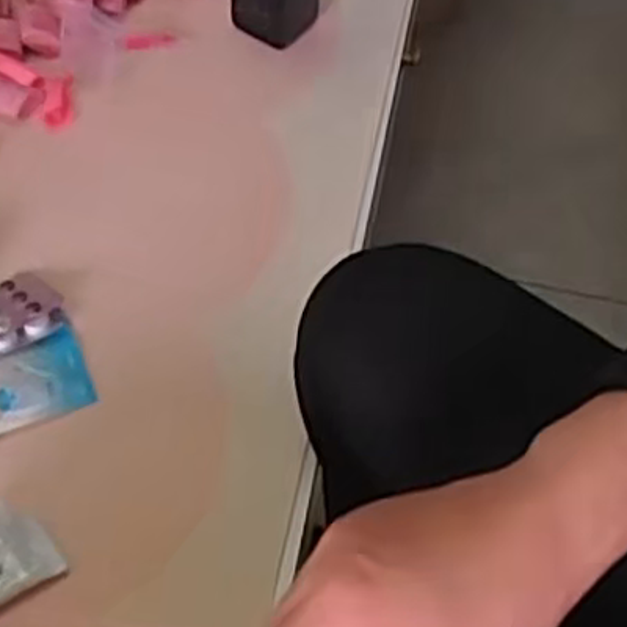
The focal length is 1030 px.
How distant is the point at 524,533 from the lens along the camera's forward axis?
0.353m

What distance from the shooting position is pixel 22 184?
28.65 inches

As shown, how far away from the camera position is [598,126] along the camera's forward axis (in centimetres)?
143.8

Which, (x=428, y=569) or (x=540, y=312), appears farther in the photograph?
(x=540, y=312)

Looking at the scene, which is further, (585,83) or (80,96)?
(585,83)

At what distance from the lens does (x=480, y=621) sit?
349mm

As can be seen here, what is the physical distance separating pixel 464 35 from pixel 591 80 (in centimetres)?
19.6

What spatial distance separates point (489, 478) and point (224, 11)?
1.792ft

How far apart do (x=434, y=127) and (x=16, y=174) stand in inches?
31.82

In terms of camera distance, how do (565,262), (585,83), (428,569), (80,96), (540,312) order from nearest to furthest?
(428,569) → (540,312) → (80,96) → (565,262) → (585,83)

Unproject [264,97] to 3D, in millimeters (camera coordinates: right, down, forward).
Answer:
(-38, -168, 799)

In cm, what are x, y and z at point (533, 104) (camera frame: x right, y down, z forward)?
(30.3, -28.8, 141.9)

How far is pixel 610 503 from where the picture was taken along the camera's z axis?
0.353 meters

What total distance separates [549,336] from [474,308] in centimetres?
4.2

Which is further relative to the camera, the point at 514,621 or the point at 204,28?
the point at 204,28

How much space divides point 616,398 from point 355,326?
20.7cm

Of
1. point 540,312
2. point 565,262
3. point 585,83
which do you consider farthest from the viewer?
point 585,83

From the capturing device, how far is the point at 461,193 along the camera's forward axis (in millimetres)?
1132

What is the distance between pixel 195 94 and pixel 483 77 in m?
0.705

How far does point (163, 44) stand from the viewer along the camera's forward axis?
78.5 centimetres

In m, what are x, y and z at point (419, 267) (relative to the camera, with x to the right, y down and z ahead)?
(0.056, -0.025, 0.549)

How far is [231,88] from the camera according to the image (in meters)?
0.792

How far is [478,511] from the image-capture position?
1.204 ft
